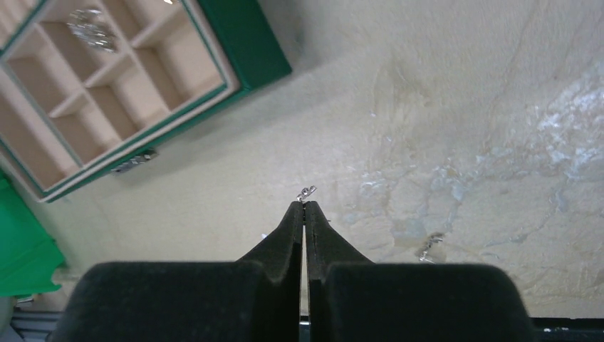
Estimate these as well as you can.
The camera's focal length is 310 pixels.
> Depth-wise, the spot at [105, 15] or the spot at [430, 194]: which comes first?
I'd say the spot at [105, 15].
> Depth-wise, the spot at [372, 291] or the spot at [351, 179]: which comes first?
I'd say the spot at [372, 291].
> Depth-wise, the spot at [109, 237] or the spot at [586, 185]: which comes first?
I'd say the spot at [586, 185].
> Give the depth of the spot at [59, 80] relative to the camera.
210 millimeters from the camera.
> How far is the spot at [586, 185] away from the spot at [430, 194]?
That's roughly 84 millimeters.
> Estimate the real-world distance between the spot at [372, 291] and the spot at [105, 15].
I get 198 millimeters.
